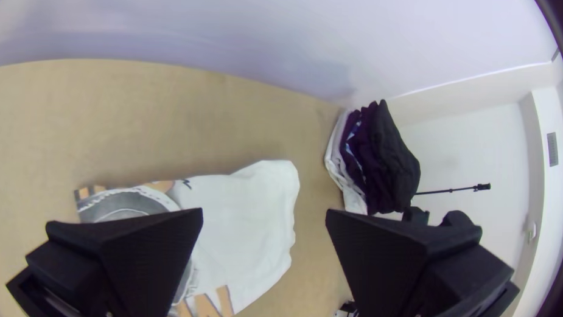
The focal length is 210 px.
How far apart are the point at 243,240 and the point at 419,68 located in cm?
83.2

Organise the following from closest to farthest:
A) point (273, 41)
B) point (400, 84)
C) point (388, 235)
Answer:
1. point (388, 235)
2. point (273, 41)
3. point (400, 84)

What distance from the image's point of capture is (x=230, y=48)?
0.456m

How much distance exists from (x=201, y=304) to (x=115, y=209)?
153 mm

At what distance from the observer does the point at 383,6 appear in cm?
33.7

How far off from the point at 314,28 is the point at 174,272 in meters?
0.520

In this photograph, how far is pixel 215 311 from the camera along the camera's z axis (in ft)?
0.662

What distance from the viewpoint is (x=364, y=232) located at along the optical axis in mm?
75

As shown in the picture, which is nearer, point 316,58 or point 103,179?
point 103,179

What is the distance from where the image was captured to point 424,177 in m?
1.566

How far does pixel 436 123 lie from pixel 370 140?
158.3cm

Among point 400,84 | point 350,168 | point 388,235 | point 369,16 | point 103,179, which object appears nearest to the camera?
point 388,235

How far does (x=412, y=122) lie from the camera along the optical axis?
157.9cm

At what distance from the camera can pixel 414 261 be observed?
0.155 feet

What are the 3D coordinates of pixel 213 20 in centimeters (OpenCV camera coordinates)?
(-13.2, -28.5, 34.8)

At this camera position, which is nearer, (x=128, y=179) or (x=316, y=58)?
(x=128, y=179)

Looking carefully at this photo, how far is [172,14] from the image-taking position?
0.963 ft

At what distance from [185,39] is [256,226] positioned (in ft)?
1.356

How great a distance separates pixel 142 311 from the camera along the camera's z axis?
0.149 ft

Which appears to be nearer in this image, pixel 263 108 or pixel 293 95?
pixel 263 108

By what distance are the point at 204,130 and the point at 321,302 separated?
0.527m

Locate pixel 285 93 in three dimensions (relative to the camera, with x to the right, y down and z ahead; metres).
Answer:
(0.012, -0.154, 0.482)

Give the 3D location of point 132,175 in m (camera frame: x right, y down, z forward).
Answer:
(-0.202, 0.023, 0.234)
